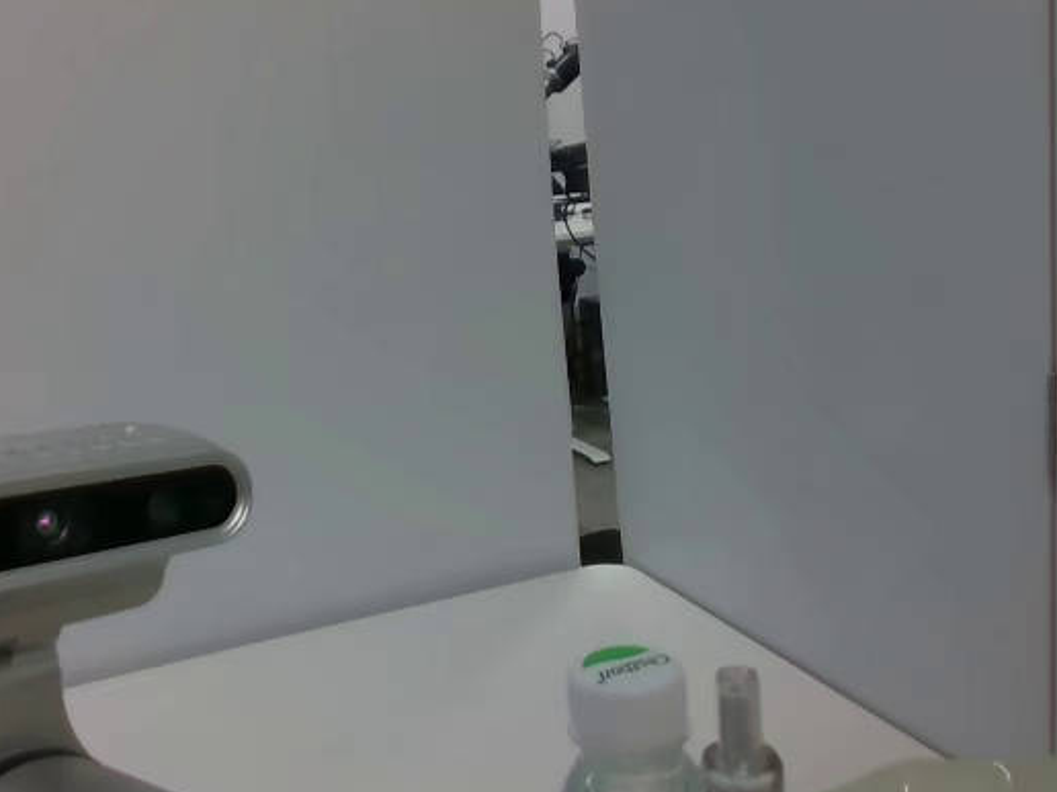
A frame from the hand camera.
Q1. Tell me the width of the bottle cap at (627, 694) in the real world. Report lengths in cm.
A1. 3.1 cm

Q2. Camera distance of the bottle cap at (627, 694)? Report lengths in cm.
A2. 32.9 cm

